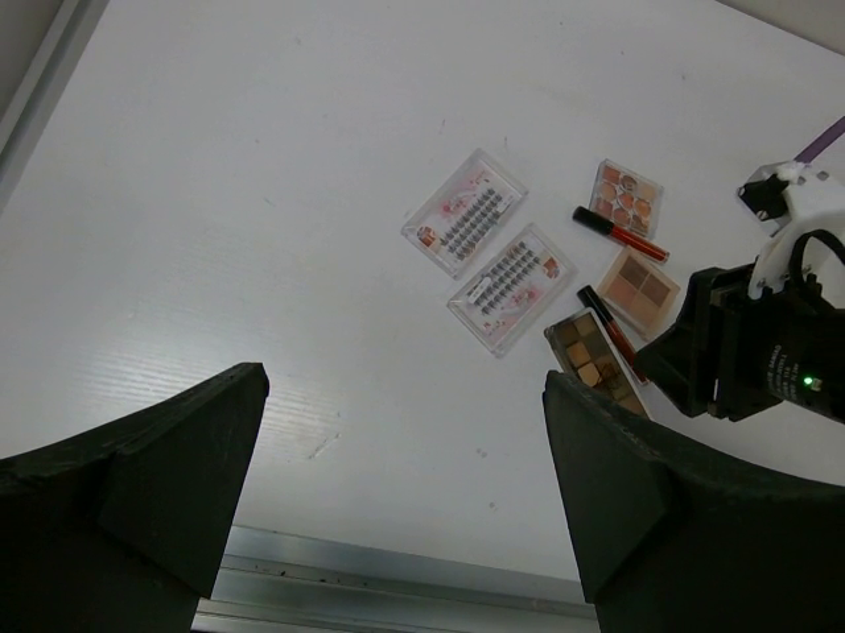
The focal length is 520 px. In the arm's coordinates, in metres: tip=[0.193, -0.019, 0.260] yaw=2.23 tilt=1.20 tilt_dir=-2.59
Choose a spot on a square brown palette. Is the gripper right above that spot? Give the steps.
Square brown palette: at (635, 289)
Spot straight below the gripper: (322, 442)
Gap right in the picture ≈ 0.284 m
Gap up in the picture ≈ 0.149 m
Picture right, in the arm's axes = (cos(yaw), sin(yaw)) = (cos(2.23), sin(2.23)) = (-0.612, 0.790)
Picture up, in the arm's axes = (-sin(yaw), cos(yaw)) = (-0.790, -0.612)
Move = gap right · picture right + gap up · picture up = 0.284 · (-0.612, 0.790) + 0.149 · (-0.790, -0.612) = (-0.292, 0.133) m
Target = tip + move = (0.193, -0.019) + (-0.292, 0.133) = (-0.099, 0.114) m
Length of the move = √((-0.292)² + 0.133²) = 0.321 m
Lined up (within 0.02 m)? 0.321 ≥ 0.02, so no
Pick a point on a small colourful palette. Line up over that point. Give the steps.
Small colourful palette: at (626, 198)
Spot straight below the gripper: (322, 442)
Gap right in the picture ≈ 0.285 m
Gap up in the picture ≈ 0.247 m
Picture right, in the arm's axes = (cos(yaw), sin(yaw)) = (cos(2.23), sin(2.23)) = (-0.612, 0.790)
Picture up, in the arm's axes = (-sin(yaw), cos(yaw)) = (-0.790, -0.612)
Move = gap right · picture right + gap up · picture up = 0.285 · (-0.612, 0.790) + 0.247 · (-0.790, -0.612) = (-0.370, 0.074) m
Target = tip + move = (0.193, -0.019) + (-0.370, 0.074) = (-0.177, 0.055) m
Length of the move = √((-0.370)² + 0.074²) = 0.377 m
Lined up to begin with (within 0.02 m)? 0.377 ≥ 0.02, so no
